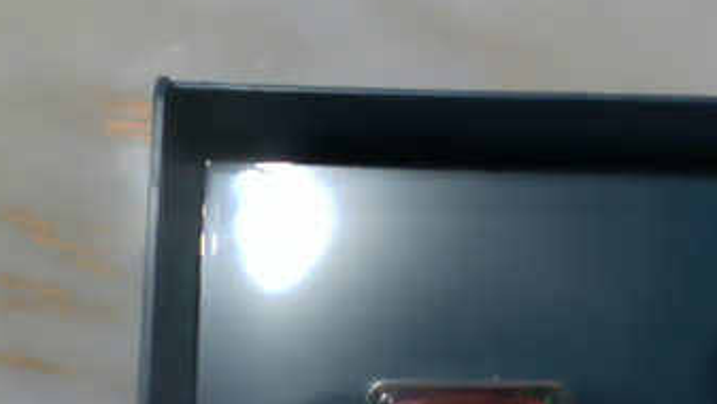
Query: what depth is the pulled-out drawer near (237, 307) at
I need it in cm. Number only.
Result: 26.5
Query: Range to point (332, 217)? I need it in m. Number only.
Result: 0.271
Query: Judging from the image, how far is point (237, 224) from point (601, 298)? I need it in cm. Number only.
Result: 10.4
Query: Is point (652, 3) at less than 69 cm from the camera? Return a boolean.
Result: True
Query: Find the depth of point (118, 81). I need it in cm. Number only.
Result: 27.1
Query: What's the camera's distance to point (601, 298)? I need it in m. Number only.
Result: 0.275
